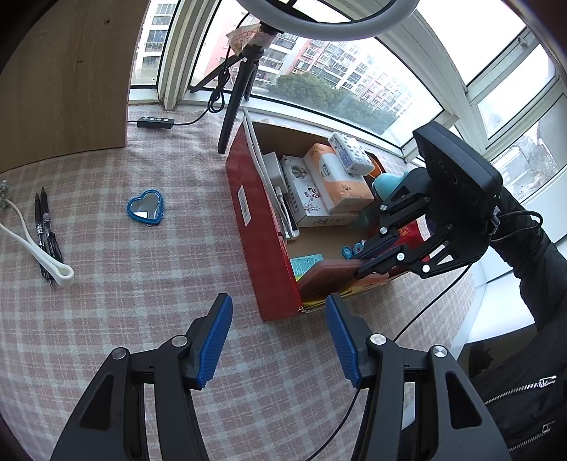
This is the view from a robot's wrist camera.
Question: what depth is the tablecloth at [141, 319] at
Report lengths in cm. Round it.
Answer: 19 cm

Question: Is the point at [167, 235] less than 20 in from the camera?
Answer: Yes

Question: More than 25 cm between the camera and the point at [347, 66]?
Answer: Yes

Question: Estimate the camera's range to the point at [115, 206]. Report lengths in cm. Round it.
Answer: 22 cm

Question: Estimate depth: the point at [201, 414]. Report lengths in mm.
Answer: 167 mm

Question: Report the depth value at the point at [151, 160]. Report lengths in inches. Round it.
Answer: 11 in

